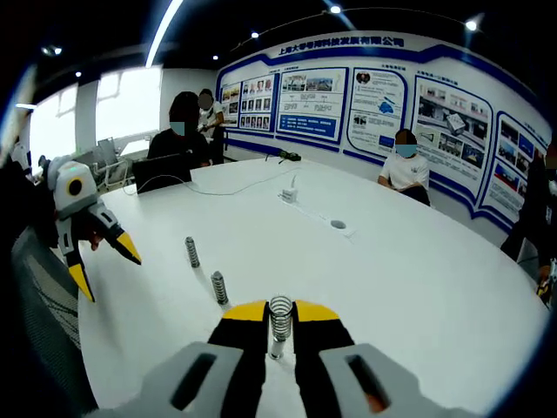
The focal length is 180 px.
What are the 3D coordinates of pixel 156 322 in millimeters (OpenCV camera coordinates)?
(-169, 144, 172)

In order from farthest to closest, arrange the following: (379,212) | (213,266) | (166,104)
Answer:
(166,104), (379,212), (213,266)

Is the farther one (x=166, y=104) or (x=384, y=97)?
(x=166, y=104)

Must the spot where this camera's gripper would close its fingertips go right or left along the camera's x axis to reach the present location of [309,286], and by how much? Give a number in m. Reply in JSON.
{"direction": "right", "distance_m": 0.040}

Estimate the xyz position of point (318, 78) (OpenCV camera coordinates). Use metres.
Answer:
(0.509, -1.852, 1.939)

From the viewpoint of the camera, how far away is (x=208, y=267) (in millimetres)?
284

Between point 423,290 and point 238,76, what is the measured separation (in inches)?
175.10

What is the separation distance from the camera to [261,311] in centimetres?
8.5

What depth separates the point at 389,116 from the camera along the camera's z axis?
152.6 centimetres

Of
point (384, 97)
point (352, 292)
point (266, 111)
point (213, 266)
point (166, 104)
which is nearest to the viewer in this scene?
point (352, 292)

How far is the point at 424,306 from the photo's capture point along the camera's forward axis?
0.726 feet

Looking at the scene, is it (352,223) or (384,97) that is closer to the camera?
(352,223)

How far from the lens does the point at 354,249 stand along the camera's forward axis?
0.37 metres

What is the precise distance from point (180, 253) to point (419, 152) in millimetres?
2111

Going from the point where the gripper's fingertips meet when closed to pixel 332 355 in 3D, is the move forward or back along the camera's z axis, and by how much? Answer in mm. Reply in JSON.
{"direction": "back", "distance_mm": 76}

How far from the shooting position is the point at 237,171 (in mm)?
793

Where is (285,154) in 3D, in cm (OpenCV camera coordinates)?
(2.2, -37.3, 108.0)

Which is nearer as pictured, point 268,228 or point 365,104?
point 268,228

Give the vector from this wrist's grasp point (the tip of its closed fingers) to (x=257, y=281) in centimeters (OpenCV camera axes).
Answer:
(-4.2, 4.2, 14.7)

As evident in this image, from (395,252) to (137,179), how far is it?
82.0 centimetres

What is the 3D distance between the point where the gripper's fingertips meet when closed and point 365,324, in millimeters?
170

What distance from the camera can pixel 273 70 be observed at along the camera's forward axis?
2.40m

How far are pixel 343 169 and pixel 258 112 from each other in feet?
6.31

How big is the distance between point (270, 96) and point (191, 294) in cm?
323.8

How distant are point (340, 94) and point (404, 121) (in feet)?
2.82

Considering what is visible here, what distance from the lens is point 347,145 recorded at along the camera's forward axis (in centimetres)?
204.6

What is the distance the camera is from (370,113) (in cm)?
167.5
